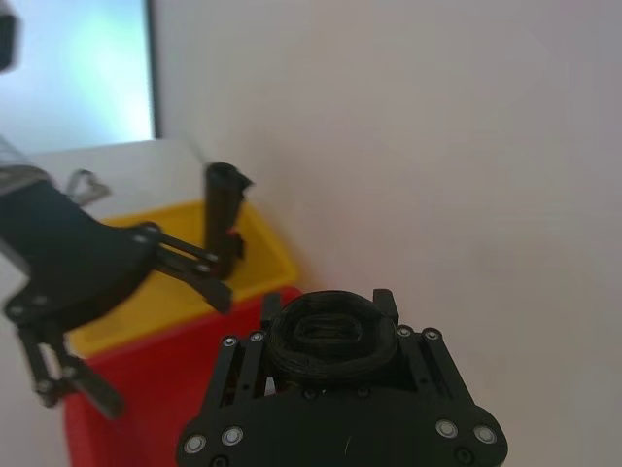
In the real scene, point (599, 78) and point (240, 173) are separated by 322 mm, point to point.
From point (181, 164) to point (43, 210) it is 493 mm.
The offset in depth of point (240, 173) relative to point (599, 78) is 230 mm.
The range from the camera to point (426, 252) is 313 mm.
Of the two, point (43, 210) and point (119, 310), the one nearest the camera is point (43, 210).
The actual distance between point (119, 310) and point (259, 285) is close to 173 mm.
The distance from the camera to point (259, 285) is 429 mm.
The scene depth at point (181, 164) is 684 mm.
